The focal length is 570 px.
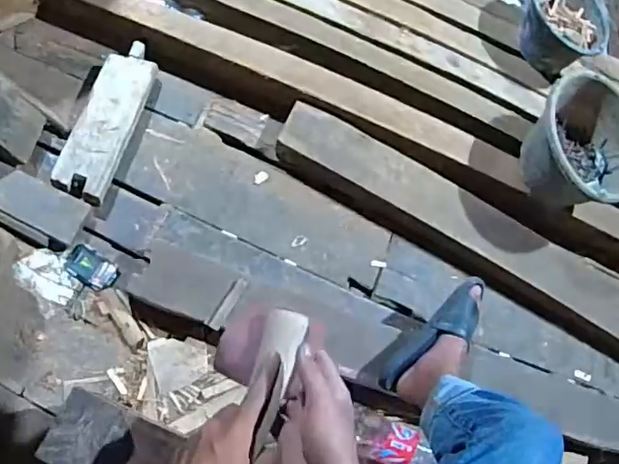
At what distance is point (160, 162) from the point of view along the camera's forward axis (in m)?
1.16

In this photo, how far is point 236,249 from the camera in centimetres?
114.6

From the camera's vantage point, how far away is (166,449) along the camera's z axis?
605mm

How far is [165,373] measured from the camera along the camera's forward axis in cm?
104.3

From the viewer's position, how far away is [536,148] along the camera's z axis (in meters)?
1.25

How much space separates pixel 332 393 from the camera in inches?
19.86

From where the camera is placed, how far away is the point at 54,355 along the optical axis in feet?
3.27

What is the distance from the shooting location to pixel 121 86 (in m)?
1.12

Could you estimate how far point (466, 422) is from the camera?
69.2 centimetres
